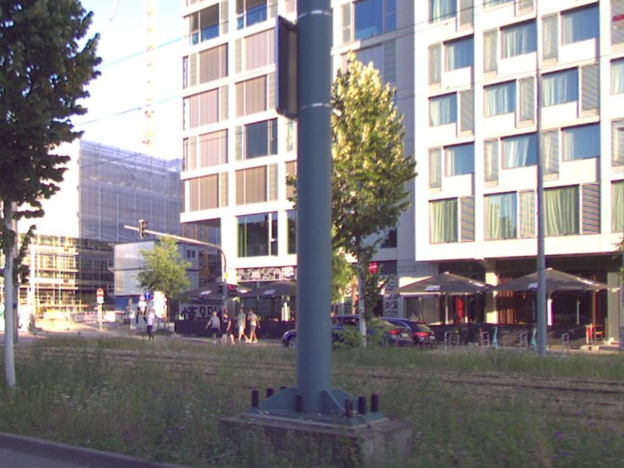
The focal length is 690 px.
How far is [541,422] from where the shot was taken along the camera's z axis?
721 centimetres

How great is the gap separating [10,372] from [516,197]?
32420 millimetres

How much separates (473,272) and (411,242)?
4022 millimetres

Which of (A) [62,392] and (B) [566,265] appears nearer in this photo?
(A) [62,392]

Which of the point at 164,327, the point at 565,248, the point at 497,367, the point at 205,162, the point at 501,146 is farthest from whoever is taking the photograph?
the point at 205,162

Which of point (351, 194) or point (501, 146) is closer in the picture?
point (351, 194)

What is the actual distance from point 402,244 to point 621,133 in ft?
40.5

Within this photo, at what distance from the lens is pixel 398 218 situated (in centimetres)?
1857

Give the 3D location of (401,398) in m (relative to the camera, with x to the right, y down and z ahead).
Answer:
(0.82, 1.51, 6.66)

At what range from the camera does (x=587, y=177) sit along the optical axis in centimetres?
3630

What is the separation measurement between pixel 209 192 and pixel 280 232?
23.3 feet

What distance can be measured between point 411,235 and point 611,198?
34.6 ft

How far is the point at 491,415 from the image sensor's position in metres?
6.78

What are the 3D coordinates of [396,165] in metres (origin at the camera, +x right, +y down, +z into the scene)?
(2.06, -1.65, 18.42)

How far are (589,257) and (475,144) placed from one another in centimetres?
793

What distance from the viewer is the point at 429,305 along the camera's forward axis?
41.5 meters

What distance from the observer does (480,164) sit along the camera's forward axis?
38.8 meters

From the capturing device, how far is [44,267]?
74817 mm

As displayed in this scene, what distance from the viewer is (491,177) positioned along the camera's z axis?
3851cm

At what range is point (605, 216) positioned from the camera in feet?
117

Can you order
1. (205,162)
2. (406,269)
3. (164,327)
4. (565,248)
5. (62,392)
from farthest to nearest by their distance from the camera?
(205,162)
(164,327)
(406,269)
(565,248)
(62,392)

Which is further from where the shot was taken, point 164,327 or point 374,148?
point 164,327

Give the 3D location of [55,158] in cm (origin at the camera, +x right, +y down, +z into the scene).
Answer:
(-355, -105, 920)
